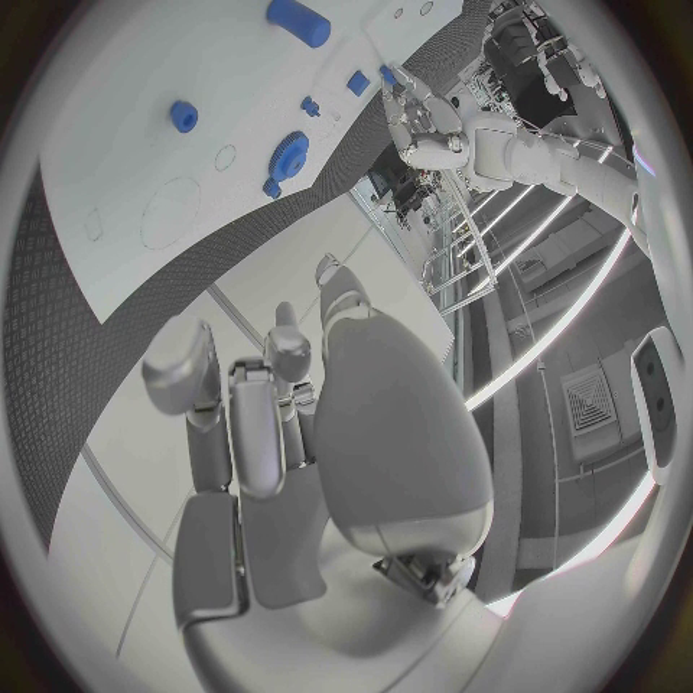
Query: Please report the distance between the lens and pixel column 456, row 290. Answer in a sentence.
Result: The depth is 117 in.
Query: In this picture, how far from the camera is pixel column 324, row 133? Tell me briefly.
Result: About 9 in from the camera.
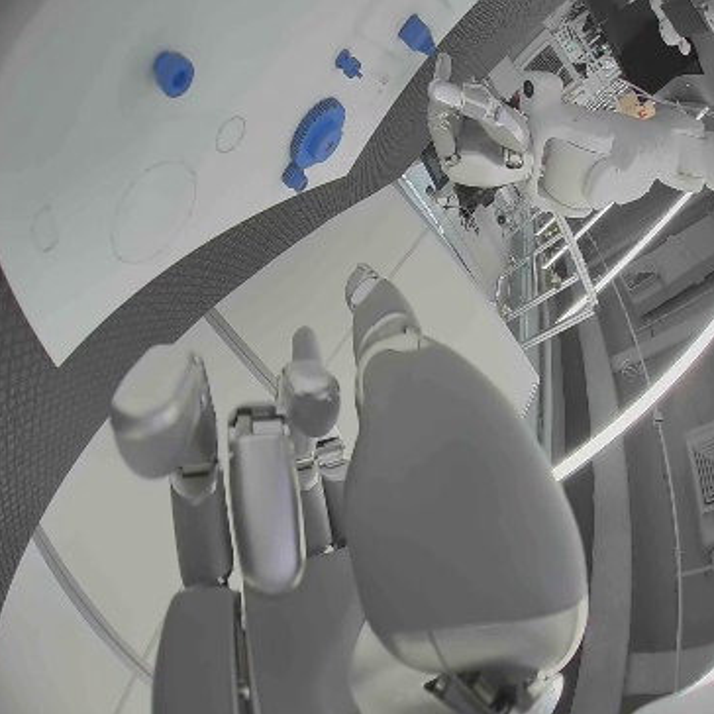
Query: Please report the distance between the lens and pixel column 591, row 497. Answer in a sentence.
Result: The depth is 60 in.
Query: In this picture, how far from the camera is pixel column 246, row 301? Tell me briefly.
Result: About 42 in from the camera.
